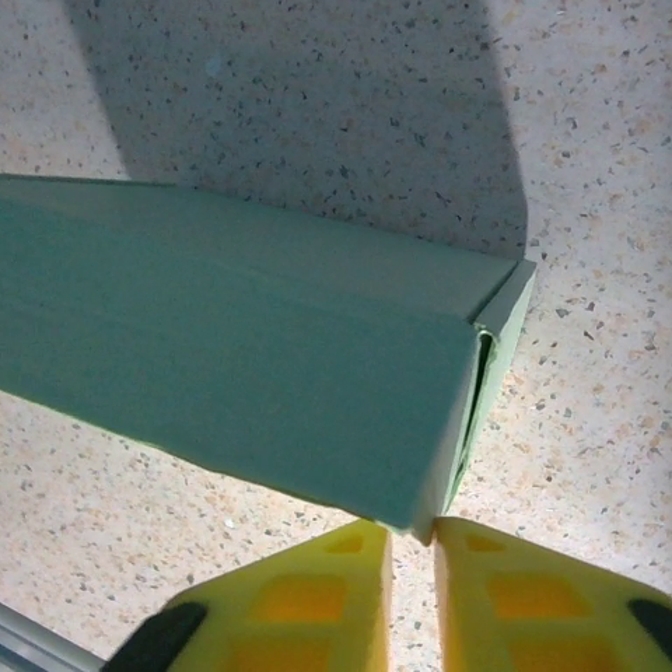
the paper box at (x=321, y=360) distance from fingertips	3.6 centimeters
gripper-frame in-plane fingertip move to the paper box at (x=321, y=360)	1.7 centimeters to the left; 2.5 centimeters up
